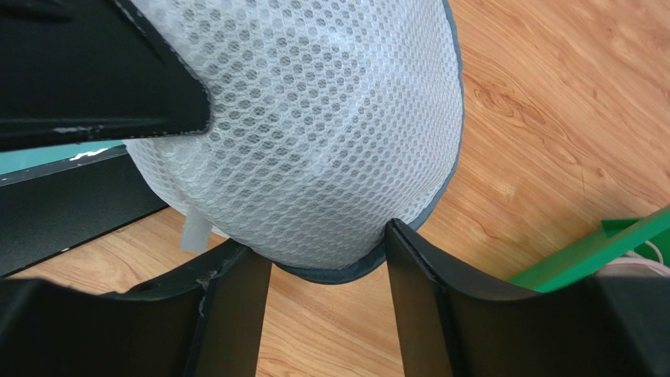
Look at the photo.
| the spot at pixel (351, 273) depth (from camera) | 142 millimetres |
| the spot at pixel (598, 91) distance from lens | 348 millimetres |
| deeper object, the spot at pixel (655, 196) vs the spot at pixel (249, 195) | the spot at pixel (655, 196) |
